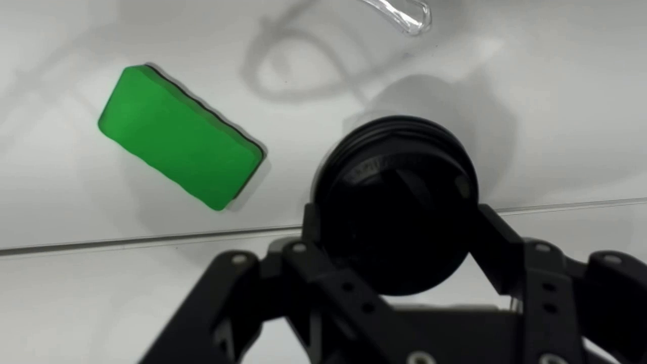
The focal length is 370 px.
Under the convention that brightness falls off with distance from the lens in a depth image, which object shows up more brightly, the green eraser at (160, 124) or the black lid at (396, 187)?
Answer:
the black lid
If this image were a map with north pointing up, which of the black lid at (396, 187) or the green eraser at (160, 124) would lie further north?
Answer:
the green eraser
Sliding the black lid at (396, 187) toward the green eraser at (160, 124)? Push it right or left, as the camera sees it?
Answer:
left
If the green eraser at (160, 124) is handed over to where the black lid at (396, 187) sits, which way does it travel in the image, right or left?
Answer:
right
